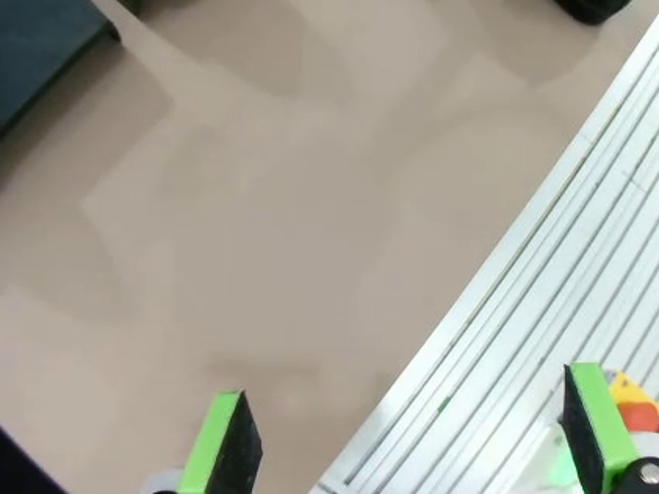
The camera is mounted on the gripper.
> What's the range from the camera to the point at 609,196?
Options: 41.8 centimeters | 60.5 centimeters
60.5 centimeters
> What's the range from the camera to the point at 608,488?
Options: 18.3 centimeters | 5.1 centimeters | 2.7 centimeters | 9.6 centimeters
9.6 centimeters
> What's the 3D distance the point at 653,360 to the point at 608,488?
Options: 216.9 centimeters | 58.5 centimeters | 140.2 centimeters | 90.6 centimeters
58.5 centimeters
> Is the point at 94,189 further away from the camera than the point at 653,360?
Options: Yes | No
No
